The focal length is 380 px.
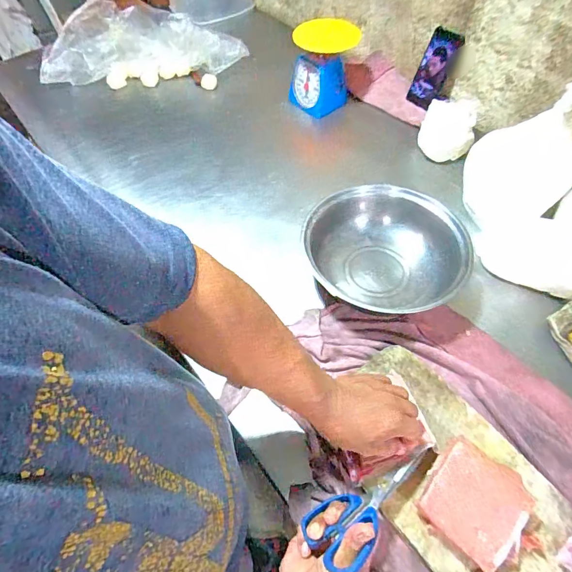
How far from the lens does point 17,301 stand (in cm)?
16.7

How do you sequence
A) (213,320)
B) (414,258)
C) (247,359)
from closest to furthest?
(213,320) < (247,359) < (414,258)

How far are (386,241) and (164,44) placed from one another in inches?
34.34

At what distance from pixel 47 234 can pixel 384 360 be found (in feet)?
1.63

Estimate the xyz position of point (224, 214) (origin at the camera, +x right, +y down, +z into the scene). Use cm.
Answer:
(-13.4, -15.6, 83.1)

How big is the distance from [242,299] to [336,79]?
32.05 inches

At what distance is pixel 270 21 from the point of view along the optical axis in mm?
1346

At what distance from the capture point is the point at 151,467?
251mm

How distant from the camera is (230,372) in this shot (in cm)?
37.7

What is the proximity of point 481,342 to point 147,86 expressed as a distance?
113.5 cm

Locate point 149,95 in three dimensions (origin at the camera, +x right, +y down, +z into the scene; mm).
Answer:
(-411, -573, 1151)

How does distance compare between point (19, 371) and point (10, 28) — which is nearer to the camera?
point (19, 371)

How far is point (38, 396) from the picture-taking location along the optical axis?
16.9 centimetres

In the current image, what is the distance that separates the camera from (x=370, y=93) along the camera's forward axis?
1055 mm

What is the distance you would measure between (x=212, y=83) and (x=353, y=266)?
28.23 inches

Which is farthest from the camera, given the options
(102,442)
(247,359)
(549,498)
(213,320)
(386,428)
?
(549,498)

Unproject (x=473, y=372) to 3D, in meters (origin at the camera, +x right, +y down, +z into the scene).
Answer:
(0.282, 0.130, 0.576)

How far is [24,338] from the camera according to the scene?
0.547ft

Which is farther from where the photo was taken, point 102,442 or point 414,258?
point 414,258

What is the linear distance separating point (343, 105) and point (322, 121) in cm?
7.3

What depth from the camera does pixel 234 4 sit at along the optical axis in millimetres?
1338

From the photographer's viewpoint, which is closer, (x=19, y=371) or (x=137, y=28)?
(x=19, y=371)

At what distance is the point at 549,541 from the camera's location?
17.95 inches
